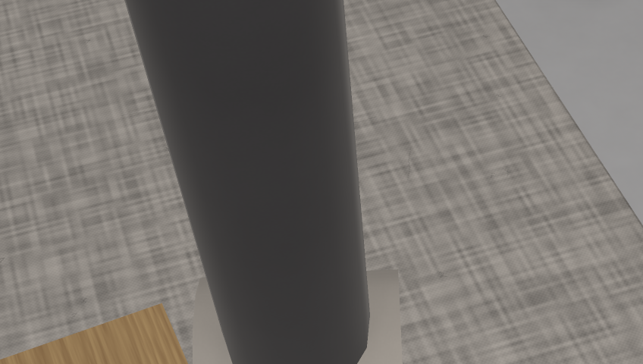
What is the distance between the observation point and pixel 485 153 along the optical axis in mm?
795

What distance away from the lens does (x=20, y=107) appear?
0.85 metres

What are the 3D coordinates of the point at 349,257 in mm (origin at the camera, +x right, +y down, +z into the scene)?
(8, 22, 426)

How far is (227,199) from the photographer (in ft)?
1.22

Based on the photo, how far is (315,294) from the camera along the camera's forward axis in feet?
1.39

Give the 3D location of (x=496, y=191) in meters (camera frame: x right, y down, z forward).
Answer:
(0.095, 0.005, 0.774)

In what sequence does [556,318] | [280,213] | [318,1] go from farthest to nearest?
[556,318] > [280,213] > [318,1]

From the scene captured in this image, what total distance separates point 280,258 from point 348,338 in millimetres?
74

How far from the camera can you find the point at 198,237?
411 millimetres

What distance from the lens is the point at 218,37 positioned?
0.31 m

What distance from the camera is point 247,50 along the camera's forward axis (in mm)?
316

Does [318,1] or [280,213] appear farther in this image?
[280,213]

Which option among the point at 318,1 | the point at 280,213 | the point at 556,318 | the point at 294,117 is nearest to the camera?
the point at 318,1

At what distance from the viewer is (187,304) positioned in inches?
28.83

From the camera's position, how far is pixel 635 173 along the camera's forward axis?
2.06m

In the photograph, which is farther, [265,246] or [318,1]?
[265,246]

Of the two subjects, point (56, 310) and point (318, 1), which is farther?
point (56, 310)

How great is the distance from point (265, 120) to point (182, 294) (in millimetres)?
408

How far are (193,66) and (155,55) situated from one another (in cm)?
1.2

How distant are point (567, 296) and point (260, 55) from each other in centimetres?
43.2

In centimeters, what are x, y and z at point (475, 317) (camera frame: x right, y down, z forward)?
(7.7, 6.8, 71.4)

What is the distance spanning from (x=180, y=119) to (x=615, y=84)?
191.2cm

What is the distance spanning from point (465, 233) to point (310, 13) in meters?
0.45
